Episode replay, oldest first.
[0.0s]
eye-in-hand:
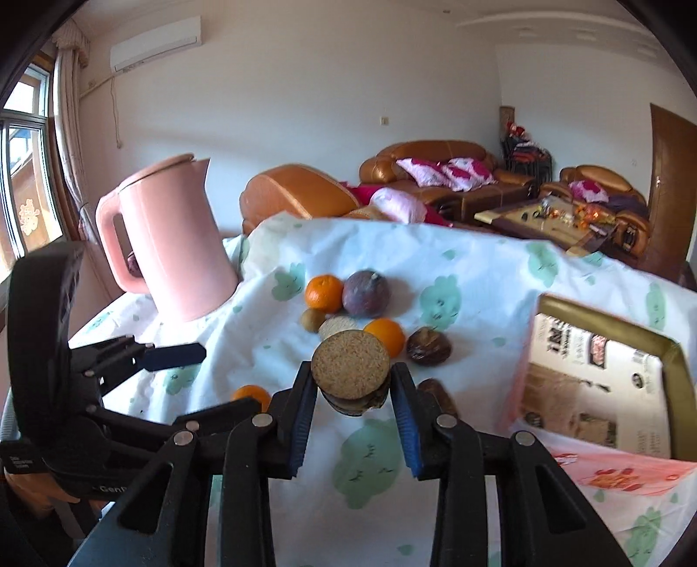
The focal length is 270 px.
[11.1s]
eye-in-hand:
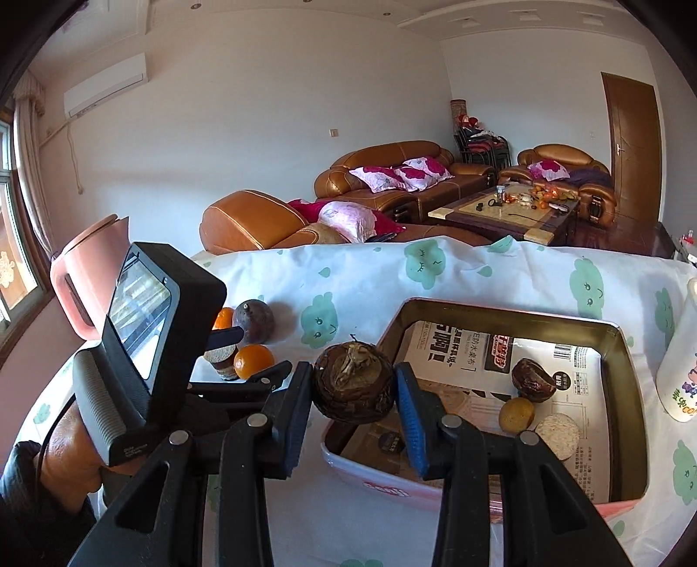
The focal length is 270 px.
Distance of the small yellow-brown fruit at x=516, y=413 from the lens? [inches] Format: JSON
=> {"value_in": 5.5}
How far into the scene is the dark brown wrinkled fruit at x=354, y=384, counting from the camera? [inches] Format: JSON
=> {"value_in": 4.1}
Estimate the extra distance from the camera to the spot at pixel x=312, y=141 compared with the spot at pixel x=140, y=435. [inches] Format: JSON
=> {"value_in": 89.9}
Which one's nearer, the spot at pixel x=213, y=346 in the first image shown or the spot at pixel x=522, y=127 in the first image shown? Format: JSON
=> {"value": "spot at pixel x=213, y=346 in the first image shown"}
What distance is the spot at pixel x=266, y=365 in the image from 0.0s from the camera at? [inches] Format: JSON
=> {"value_in": 9.5}
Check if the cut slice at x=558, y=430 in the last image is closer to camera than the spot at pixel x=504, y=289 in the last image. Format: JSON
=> {"value": true}
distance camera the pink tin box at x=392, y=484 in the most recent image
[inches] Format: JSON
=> {"value_in": 4.4}
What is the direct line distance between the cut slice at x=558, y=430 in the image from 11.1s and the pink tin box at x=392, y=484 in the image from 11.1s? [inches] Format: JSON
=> {"value_in": 4.1}
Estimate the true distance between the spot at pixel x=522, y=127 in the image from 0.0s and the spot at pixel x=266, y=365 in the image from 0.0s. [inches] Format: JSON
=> {"value_in": 188.6}
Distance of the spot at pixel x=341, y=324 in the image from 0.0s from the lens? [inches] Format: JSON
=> {"value_in": 9.4}
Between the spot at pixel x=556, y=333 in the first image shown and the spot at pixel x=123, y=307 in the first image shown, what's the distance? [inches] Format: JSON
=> {"value_in": 23.7}
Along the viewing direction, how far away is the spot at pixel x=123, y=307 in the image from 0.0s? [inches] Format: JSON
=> {"value_in": 13.0}
